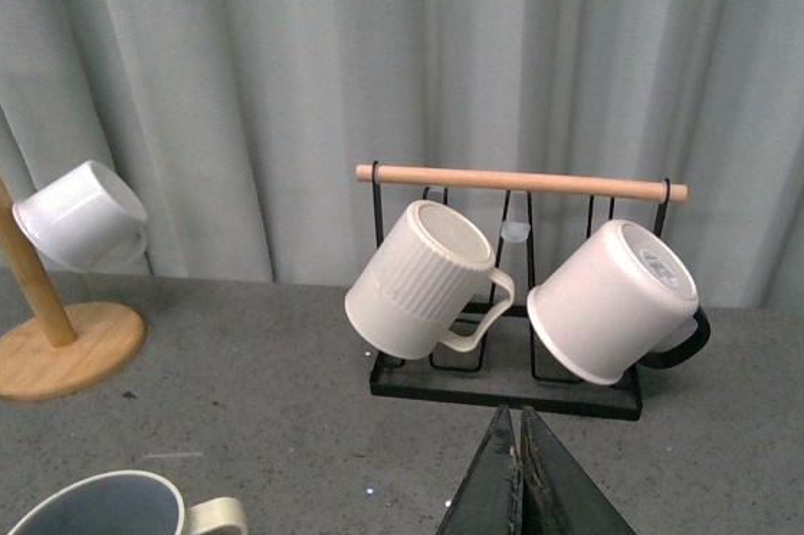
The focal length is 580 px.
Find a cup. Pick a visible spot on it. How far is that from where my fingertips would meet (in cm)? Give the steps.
Where the fingertips would meet: pixel (498, 420), depth ≈ 10.0 cm
Cup: pixel (435, 259), depth ≈ 39.0 cm
Forward = object depth - fingertip depth = 39.0 - 10.0 = 29.0 cm
Right of the fingertips ≈ -2.1 cm
Down from the fingertips ≈ -4.4 cm
Distance = √(forward² + right² + down²) = √(29.0² + (-2.1)² + (-4.4)²) = 29.4 cm
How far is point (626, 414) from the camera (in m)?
0.461
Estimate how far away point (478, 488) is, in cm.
7.7
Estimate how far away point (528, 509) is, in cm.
8.1
